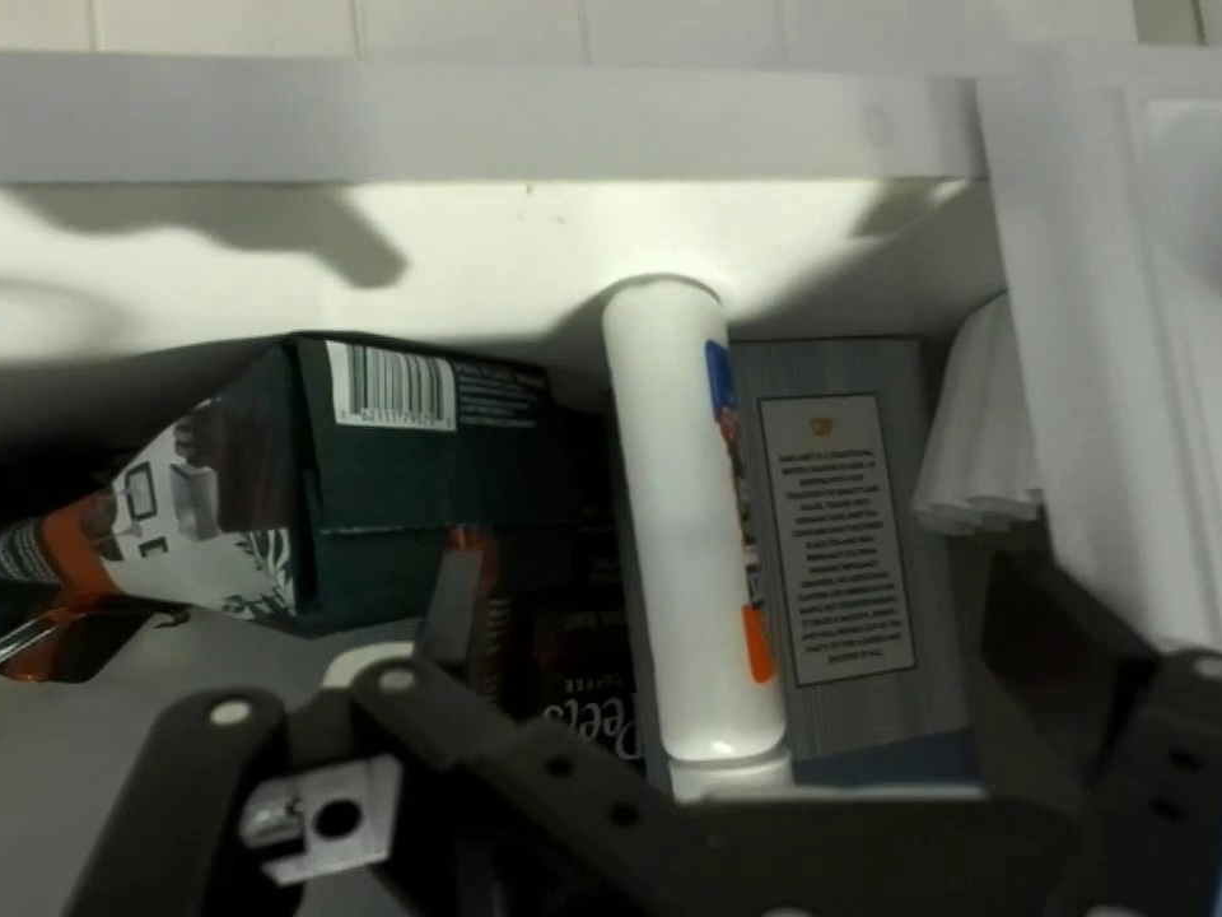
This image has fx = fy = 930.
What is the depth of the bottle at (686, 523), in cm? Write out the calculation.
True span ≈ 2.3 cm
Endpoints: (633, 531), (739, 516)
Span in pixels = sqrt((739 - 633)^2 + (531 - 516)^2) = 107 px
Depth = focal length * true span / span in pixels = 930 * 2.3 / 107 = 20.0 cm
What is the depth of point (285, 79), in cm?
13.0
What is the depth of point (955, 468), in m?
0.237
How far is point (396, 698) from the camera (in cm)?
11.2
